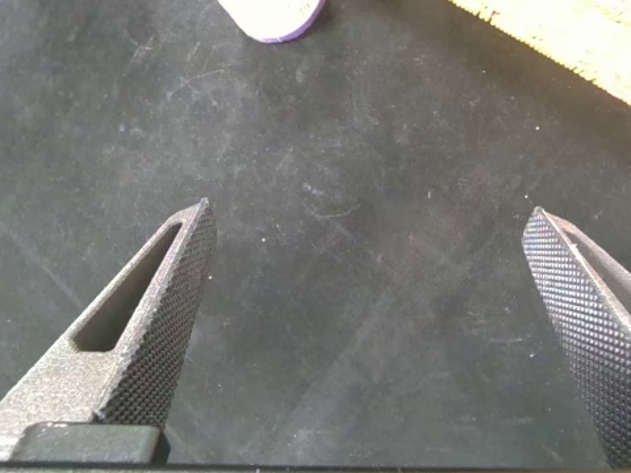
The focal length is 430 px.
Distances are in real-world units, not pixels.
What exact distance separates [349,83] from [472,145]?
0.087 metres

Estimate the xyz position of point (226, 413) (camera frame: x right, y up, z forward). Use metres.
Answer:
(-0.059, -0.118, 0.286)

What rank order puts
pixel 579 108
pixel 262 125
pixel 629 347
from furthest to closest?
pixel 262 125 > pixel 579 108 > pixel 629 347

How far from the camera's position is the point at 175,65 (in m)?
0.304

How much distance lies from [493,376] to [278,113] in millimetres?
211

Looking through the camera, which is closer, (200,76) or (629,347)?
(629,347)

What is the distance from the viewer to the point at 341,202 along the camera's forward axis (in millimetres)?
271

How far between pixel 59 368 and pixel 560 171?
0.825 ft

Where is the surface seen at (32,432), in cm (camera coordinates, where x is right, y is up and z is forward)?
(-4.2, -2.9, 6.5)

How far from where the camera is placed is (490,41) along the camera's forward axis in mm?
248

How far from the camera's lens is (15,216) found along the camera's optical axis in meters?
0.335

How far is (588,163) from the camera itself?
0.761ft

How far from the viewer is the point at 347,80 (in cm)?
27.2

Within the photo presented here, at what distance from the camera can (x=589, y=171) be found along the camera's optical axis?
23.2 centimetres

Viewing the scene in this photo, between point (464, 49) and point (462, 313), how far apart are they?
0.159 m

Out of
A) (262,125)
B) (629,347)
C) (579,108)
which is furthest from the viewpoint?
(262,125)

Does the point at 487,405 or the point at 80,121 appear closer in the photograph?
the point at 487,405

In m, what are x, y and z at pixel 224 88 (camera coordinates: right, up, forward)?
(-0.062, 0.100, 0.294)

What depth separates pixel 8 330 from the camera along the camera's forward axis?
0.333m

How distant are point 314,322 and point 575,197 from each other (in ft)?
0.560

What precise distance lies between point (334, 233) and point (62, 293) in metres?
0.209

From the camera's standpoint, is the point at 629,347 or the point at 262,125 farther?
the point at 262,125

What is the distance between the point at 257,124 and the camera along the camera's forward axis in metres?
0.287
